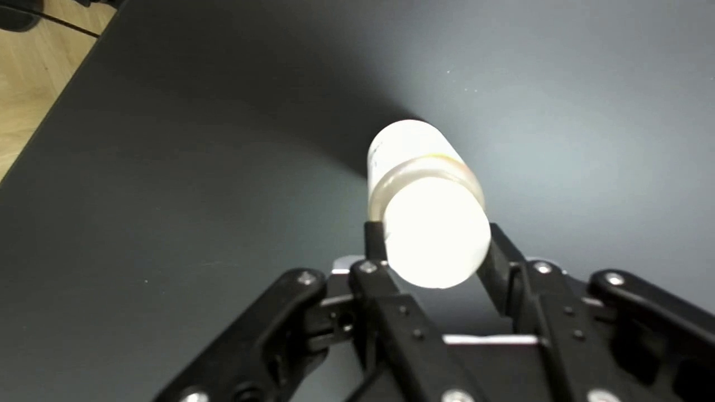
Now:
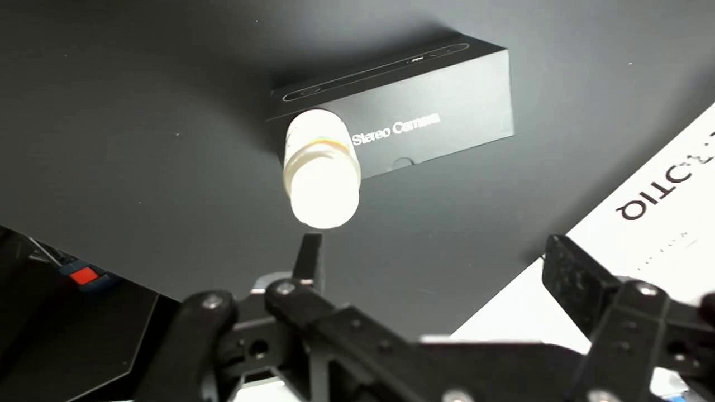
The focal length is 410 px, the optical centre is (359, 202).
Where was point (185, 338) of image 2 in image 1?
on the gripper
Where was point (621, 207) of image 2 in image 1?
out of view
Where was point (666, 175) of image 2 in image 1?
out of view
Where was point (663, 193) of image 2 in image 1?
out of view
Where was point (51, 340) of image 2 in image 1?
out of view
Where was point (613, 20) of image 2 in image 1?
out of view
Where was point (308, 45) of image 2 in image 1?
[446, 304]
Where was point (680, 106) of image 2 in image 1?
out of view
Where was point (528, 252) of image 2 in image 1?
out of view
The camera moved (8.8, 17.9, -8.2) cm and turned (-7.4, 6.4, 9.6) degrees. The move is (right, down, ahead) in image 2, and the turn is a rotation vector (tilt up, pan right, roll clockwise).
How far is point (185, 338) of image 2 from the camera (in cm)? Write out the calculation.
Same point in image 1: it moves with the camera, so can't triangulate
Depth by eye: about 9.3 cm
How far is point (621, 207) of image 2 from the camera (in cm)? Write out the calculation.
Same point in image 1: out of view, so can't triangulate
Depth by eye: about 51.9 cm
